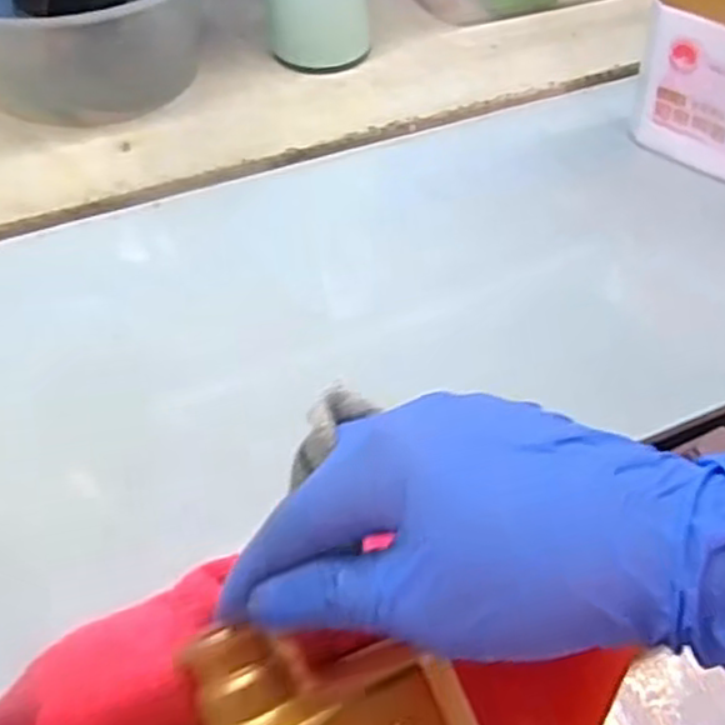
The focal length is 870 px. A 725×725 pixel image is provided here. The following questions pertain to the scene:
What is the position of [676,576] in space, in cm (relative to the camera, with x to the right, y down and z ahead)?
(7.0, 4.8, 19.2)

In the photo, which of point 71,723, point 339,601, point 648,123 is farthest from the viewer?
point 648,123

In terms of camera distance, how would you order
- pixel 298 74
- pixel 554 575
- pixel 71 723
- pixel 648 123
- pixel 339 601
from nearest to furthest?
pixel 554 575
pixel 339 601
pixel 71 723
pixel 648 123
pixel 298 74

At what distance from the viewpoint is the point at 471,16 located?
1.953ft

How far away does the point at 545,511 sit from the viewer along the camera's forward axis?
20.6 cm

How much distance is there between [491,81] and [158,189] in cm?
21.4

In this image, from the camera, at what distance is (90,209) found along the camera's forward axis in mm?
475

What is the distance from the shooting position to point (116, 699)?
0.29 m

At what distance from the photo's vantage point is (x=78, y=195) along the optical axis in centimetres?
47.8

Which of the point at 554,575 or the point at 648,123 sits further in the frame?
the point at 648,123

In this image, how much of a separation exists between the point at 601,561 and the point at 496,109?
0.39 metres

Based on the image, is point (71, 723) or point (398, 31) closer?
point (71, 723)

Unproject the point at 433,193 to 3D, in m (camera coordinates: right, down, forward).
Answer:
(0.043, -0.102, 0.517)

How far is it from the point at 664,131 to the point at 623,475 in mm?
337

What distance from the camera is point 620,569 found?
0.20 metres

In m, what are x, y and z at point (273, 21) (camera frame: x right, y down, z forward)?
(-0.055, -0.212, 0.537)

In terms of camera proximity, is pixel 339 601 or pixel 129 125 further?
pixel 129 125

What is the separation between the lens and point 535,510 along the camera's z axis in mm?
207

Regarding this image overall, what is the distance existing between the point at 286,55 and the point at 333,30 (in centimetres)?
3.5

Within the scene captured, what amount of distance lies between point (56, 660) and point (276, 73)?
376 millimetres

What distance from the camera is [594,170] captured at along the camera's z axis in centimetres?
50.5

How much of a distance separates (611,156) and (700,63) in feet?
0.25

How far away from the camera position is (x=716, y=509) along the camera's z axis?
0.656ft
